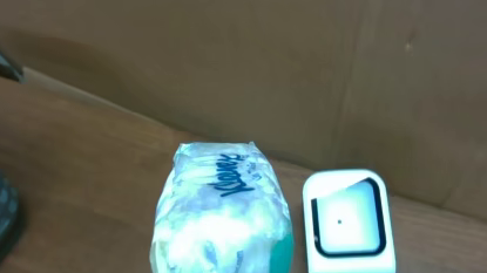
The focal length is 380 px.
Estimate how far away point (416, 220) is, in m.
0.466
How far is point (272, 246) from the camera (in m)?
0.068
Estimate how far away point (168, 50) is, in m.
0.489
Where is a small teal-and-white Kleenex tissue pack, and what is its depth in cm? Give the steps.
Location: (222, 250)
Opposite edges: (151, 263), (290, 263)
Span in pixels = 290 - 151 = 139 px
Real span: about 2.6 cm
Distance = focal length * real span / span in pixels = 380 * 2.6 / 139 = 7.1 cm
